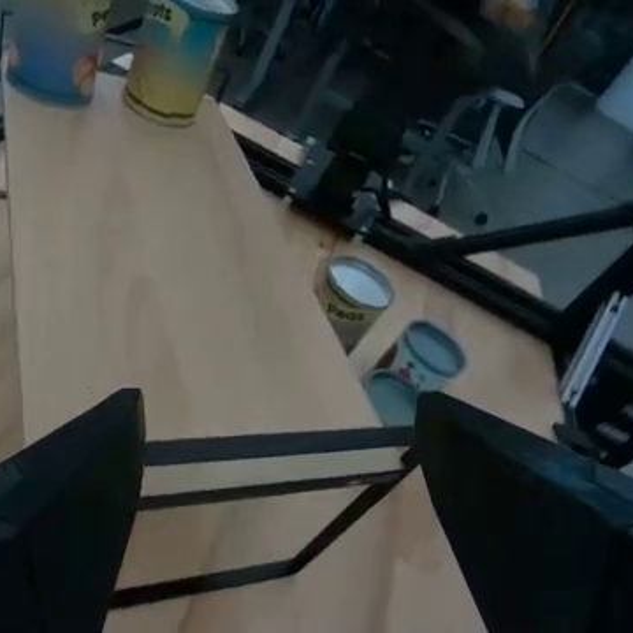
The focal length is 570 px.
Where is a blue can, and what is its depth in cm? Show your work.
Location: (60, 27)
Opposite edges: (11, 44), (99, 54)
Apparent size = sqrt((99 - 11)^2 + (54 - 44)^2) = 89 px
Physical size: about 6.2 cm
Distance from the camera = focal length * physical size / apparent size = 570 * 6.2 / 89 = 39.7 cm
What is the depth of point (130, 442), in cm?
9.4
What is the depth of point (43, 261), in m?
0.32
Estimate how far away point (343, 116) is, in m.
0.68
